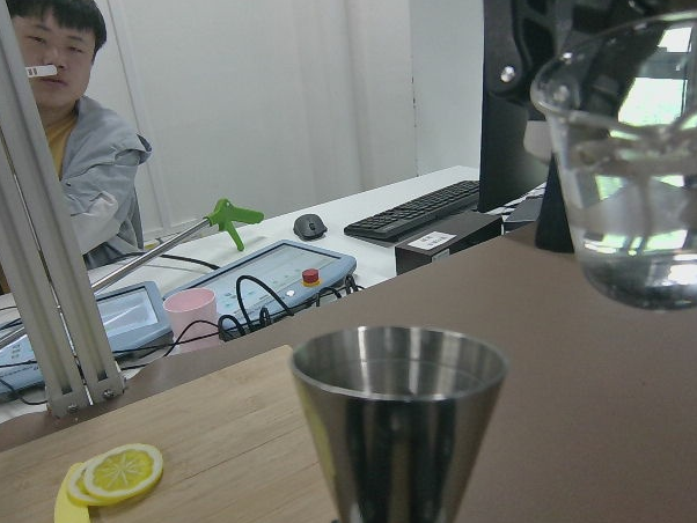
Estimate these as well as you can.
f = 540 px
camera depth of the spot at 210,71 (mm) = 2446
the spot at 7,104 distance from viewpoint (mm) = 428
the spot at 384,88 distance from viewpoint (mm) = 2388
